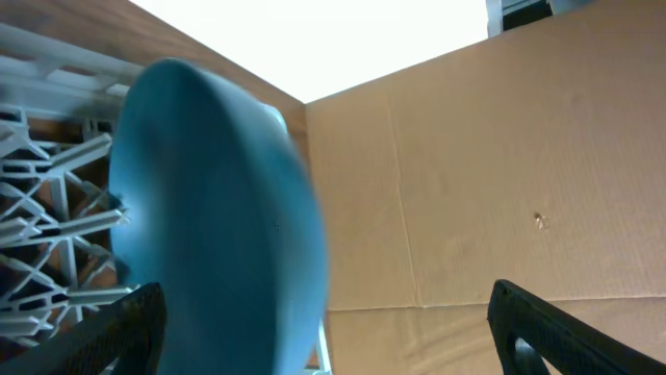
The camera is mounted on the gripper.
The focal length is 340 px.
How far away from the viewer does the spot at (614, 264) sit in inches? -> 17.0
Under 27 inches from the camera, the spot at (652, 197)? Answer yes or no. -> yes
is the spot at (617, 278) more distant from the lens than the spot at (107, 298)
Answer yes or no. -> yes
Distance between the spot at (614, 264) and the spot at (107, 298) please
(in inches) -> 22.2
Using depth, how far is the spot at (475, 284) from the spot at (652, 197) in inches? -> 9.7
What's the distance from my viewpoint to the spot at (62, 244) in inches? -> 10.2
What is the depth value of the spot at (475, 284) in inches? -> 20.0
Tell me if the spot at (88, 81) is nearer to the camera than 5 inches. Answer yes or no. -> no
